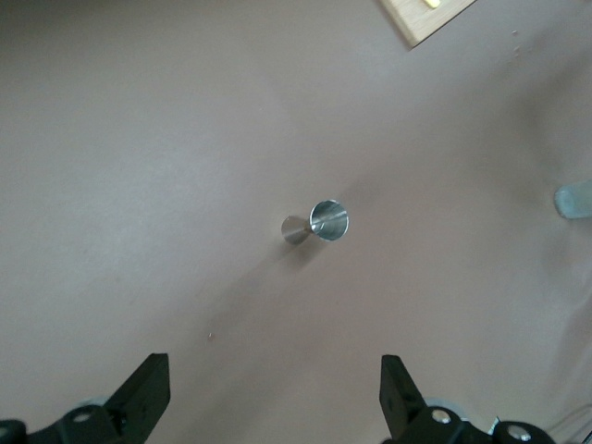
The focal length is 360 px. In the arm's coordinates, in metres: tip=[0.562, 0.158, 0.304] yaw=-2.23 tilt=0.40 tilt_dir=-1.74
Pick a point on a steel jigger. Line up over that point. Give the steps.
Steel jigger: at (316, 224)
Going straight down, the gripper lands at: (205, 297)
Gap right in the image ~ 0.114 m
Gap up in the image ~ 0.087 m
Image right, in the arm's axes = (cos(yaw), sin(yaw)) = (cos(-2.23), sin(-2.23)) = (-0.612, -0.790)
Image up, in the arm's axes = (-sin(yaw), cos(yaw)) = (0.790, -0.612)
Move = gap right * image right + gap up * image up = 0.114 * (-0.612, -0.790) + 0.087 * (0.790, -0.612) = (-0.001, -0.143) m
Target = tip + move = (0.562, 0.158) + (-0.001, -0.143) = (0.561, 0.015) m
Distance to move = sqrt((-0.001)**2 + (-0.143)**2) = 0.143 m
Lined up before the move (within 0.02 m)? 0.143 >= 0.02, so no
